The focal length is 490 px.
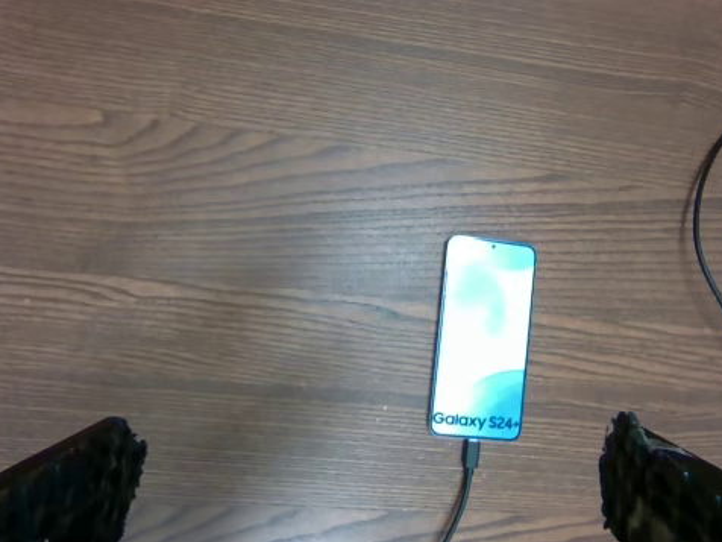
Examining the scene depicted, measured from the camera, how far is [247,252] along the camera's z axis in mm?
385

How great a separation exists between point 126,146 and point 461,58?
280mm

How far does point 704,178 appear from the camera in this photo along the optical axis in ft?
1.421

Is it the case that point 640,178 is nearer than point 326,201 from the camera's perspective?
No

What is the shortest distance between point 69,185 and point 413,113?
27.3 centimetres

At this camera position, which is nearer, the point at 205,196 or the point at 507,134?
the point at 205,196

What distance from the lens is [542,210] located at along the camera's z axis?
41.4 centimetres

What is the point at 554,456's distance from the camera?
0.402 meters

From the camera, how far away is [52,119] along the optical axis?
14.80 inches

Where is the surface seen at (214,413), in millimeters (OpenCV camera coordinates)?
(-110, 108, 375)

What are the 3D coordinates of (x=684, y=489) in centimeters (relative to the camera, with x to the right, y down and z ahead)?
(4.9, 3.3, 7.3)

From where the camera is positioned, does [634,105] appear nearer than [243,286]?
No

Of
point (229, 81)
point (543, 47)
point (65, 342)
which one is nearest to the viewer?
point (65, 342)

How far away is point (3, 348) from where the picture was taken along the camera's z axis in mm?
362

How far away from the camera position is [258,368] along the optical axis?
1.248ft

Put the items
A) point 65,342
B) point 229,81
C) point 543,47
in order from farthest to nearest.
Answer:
1. point 543,47
2. point 229,81
3. point 65,342

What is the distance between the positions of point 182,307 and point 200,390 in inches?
2.54

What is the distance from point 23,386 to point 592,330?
44.6 centimetres

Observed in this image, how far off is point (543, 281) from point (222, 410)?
10.98 inches

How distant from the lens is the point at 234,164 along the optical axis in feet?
1.275

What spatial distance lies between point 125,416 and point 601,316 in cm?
39.0

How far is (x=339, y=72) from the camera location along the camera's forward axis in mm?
403

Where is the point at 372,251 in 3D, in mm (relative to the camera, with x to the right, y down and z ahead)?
(9, -16, 396)
